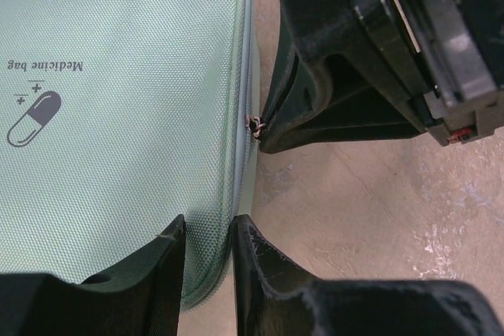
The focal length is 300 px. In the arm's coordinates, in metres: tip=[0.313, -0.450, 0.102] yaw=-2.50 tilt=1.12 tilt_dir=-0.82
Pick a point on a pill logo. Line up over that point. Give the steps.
Pill logo: at (42, 111)
Going straight down, the gripper lands at: (215, 221)
Error right in the picture ~ -0.105 m
Error up in the picture ~ 0.066 m
Picture right, in the arm's axes = (cos(yaw), sin(yaw)) = (cos(-2.50), sin(-2.50)) = (-0.801, -0.598)
Picture up, in the arm's axes = (-sin(yaw), cos(yaw)) = (0.598, -0.801)
Move = error right * picture right + error up * picture up = -0.105 * (-0.801, -0.598) + 0.066 * (0.598, -0.801) = (0.124, 0.010) m
New position = tip + move = (0.313, -0.450) + (0.124, 0.010) = (0.437, -0.440) m
Distance to move = sqrt(0.124**2 + 0.010**2) = 0.124 m
Lined up before the move (within 0.02 m)? 0.124 >= 0.02, so no
